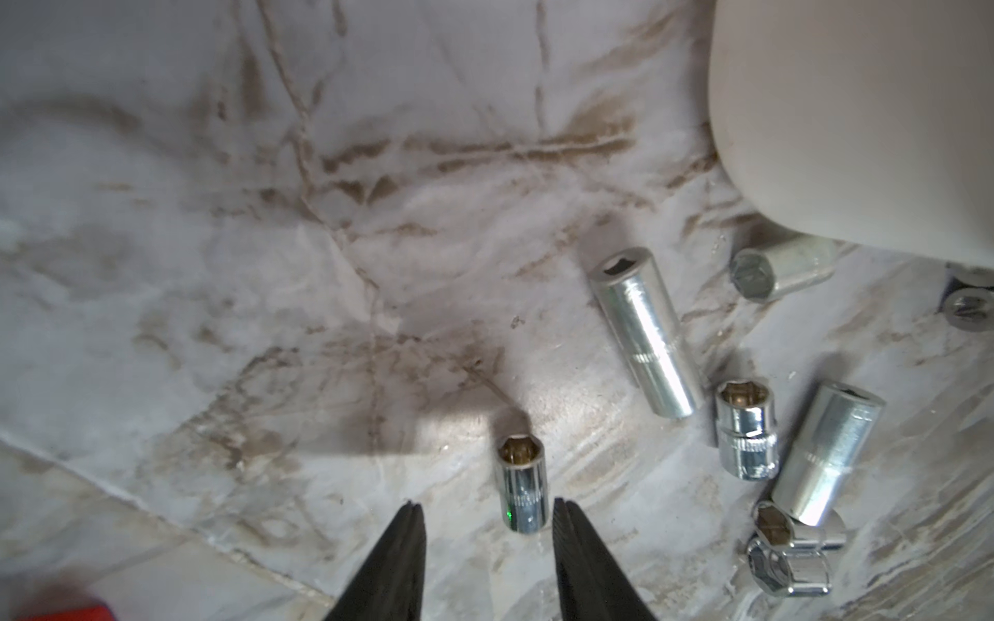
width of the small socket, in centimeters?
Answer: That'd be about 1.5 cm.
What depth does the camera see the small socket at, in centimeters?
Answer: Somewhere near 10.6 cm.
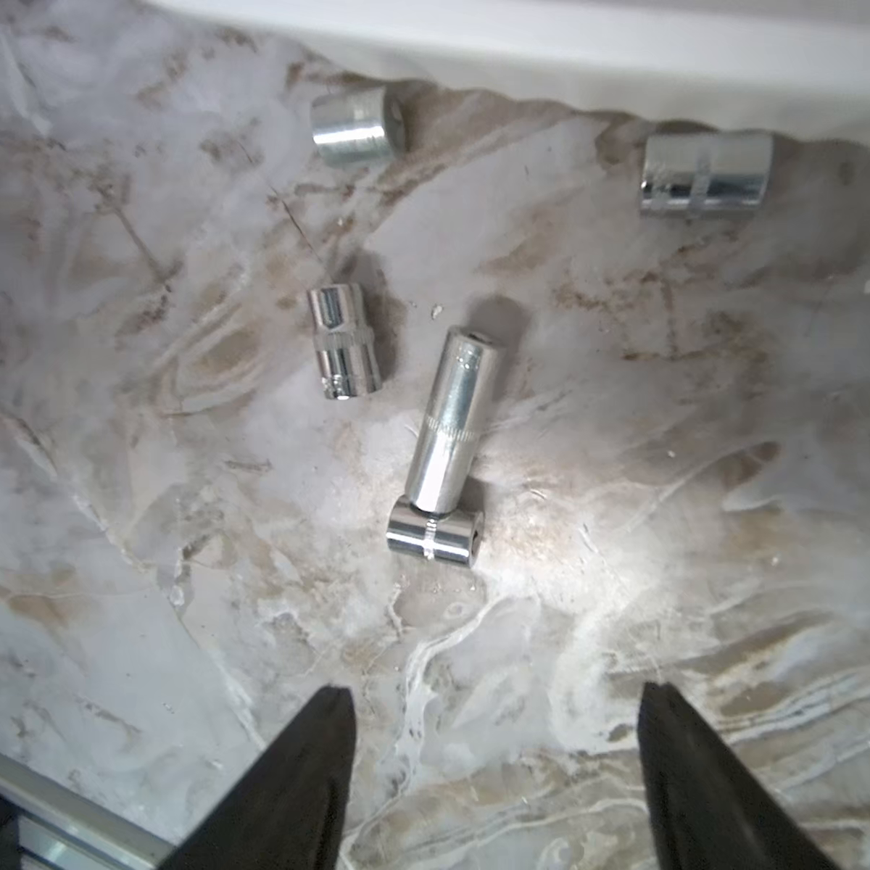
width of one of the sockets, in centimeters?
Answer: That'd be about 1.6 cm.
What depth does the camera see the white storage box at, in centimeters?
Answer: Somewhere near 5.9 cm.
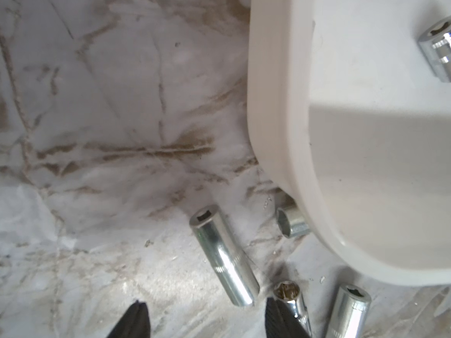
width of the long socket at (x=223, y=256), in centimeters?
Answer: That'd be about 1.7 cm.
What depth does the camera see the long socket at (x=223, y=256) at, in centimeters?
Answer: Somewhere near 12.3 cm.
